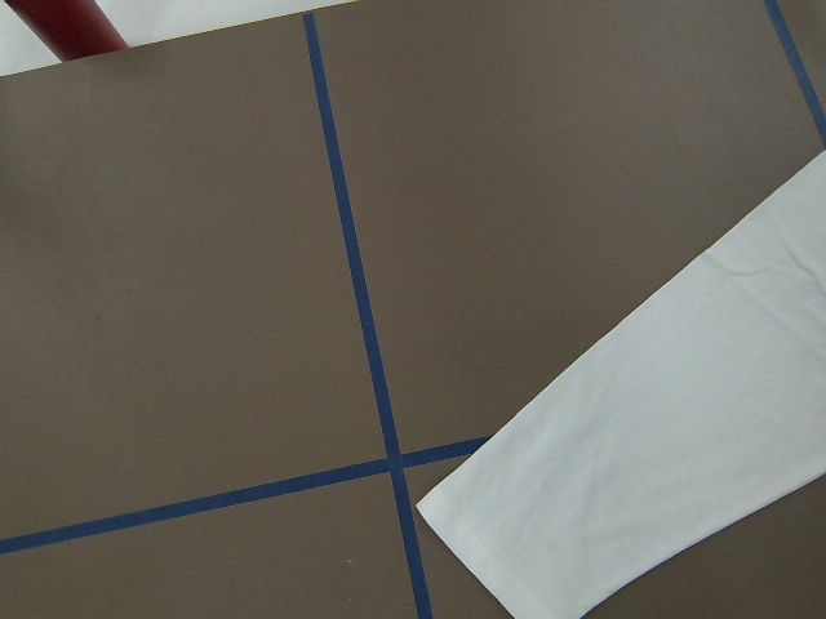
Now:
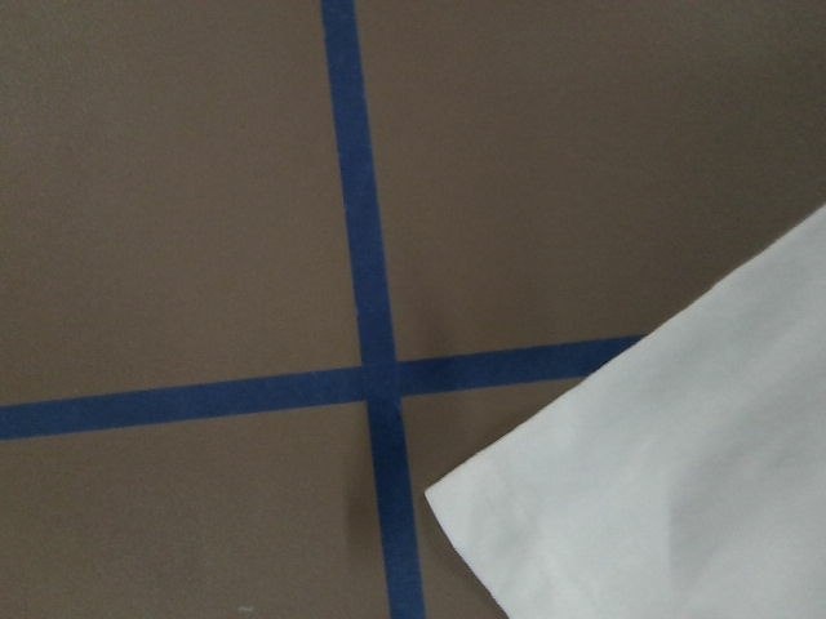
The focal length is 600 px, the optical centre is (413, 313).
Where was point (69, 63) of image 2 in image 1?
[264, 350]
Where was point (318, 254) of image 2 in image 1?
[366, 415]
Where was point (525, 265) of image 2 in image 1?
[446, 412]
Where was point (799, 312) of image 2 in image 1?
[552, 420]
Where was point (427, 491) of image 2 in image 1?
[417, 505]
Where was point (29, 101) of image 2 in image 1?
[249, 366]
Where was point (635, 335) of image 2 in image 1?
[491, 435]
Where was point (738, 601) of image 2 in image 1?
[542, 537]
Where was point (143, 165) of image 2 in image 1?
[296, 387]
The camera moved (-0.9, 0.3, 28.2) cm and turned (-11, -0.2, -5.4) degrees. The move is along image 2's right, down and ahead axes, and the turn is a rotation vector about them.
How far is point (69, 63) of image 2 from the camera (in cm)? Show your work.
In image 1: (264, 350)
Lens distortion: small
Without the rotation = (264, 350) rotated by (11, 0.2, 5.4) degrees = (268, 220)
Shift in x = 268 - 69 = 199 px
Pixels from centre = 268 - 413 = -145 px
Depth = (focal length · move right - pixels from centre · move ahead) / shift = (600 · (-0.9) - (-145) · 28.2) / 199 = (-540 - (-4089)) / 199 = 3549 / 199 = 17.8 cm
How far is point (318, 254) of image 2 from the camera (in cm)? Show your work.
In image 1: (366, 415)
Lens distortion: small
Without the rotation = (366, 415) rotated by (11, 0.2, 5.4) degrees = (365, 294)
Shift in x = 365 - 318 = 47 px
Pixels from centre = 365 - 413 = -48 px
Depth = (focal length · move right - pixels from centre · move ahead) / shift = (600 · (-0.9) - (-48) · 28.2) / 47 = (-540 - (-1353.6)) / 47 = 813.6 / 47 = 17.3 cm
